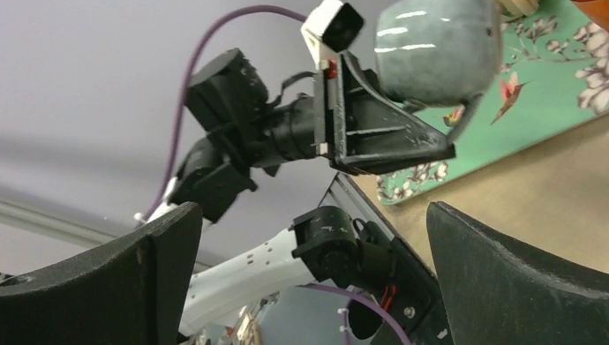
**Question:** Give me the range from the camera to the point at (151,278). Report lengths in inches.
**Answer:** The point at (151,278) lies at roughly 4.2 in from the camera.

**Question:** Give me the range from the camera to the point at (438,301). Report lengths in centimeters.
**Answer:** From where the picture was taken, the point at (438,301) is about 44.4 cm away.

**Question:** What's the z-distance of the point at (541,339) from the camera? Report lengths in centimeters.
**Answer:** The point at (541,339) appears at a camera distance of 7.2 cm.

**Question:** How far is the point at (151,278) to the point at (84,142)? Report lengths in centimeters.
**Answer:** Measured point to point, the point at (151,278) and the point at (84,142) are 66.4 cm apart.

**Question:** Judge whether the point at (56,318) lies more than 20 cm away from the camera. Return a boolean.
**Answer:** false

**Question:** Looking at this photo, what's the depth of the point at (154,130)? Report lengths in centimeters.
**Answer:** Relative to the camera, the point at (154,130) sits at a depth of 68.7 cm.

